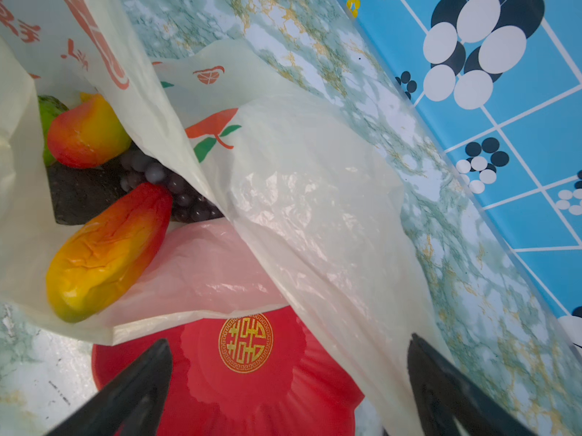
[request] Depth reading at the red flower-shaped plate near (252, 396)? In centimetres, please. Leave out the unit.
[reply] 26.2
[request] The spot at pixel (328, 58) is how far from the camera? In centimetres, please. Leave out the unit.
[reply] 42.4
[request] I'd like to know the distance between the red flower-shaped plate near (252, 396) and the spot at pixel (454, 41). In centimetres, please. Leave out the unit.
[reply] 55.2
